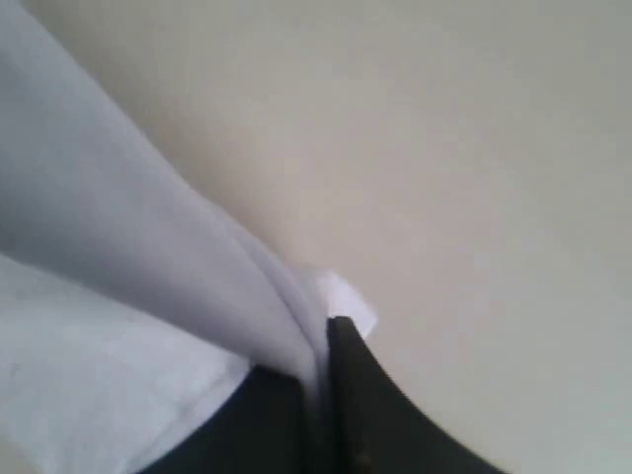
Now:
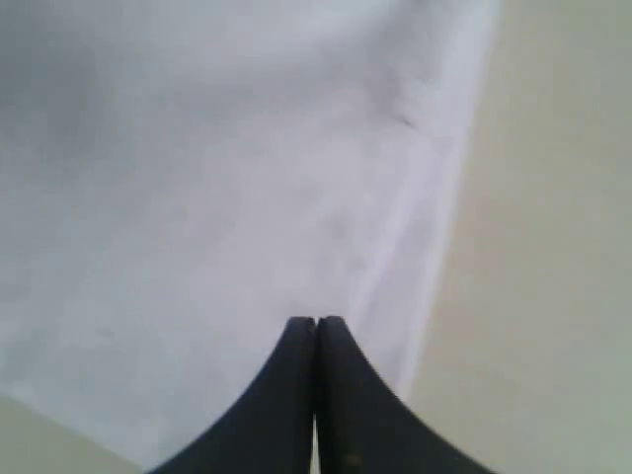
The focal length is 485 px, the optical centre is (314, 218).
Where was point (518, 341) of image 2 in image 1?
[420, 190]
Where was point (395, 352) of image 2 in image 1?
[336, 187]
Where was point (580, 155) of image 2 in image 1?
[479, 77]
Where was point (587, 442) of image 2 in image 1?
[453, 264]
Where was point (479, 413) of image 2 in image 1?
[385, 236]
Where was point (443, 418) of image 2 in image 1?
[360, 237]
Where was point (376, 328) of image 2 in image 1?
[326, 168]
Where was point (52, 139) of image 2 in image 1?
out of view
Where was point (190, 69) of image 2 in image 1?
out of view
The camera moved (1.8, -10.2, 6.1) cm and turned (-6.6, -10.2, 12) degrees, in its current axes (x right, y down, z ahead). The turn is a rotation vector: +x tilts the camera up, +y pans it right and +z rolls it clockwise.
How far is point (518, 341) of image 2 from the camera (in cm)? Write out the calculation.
Match in image 1: (420, 190)
Lens distortion: small
With the camera's turn undone = (420, 190) rotated by (6.6, 10.2, -12) degrees = (502, 98)
Disparity in y = 98 - 341 = -243 px
Pixels from centre = 98 - 218 = -120 px
Depth = (focal length · move down - pixels from centre · move ahead) / disparity = (485 · (-10.2) - (-120) · 6.1) / (-243) = (-4947 - (-732)) / (-243) = -4215 / (-243) = 17.3 cm
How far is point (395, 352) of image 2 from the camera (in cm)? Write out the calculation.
Match in image 1: (336, 187)
Lens distortion: small
With the camera's turn undone = (336, 187) rotated by (6.6, 10.2, -12) degrees = (411, 116)
Disparity in y = 116 - 352 = -236 px
Pixels from centre = 116 - 218 = -102 px
Depth = (focal length · move down - pixels from centre · move ahead) / disparity = (485 · (-10.2) - (-102) · 6.1) / (-236) = (-4947 - (-622.2)) / (-236) = -4324.8 / (-236) = 18.3 cm
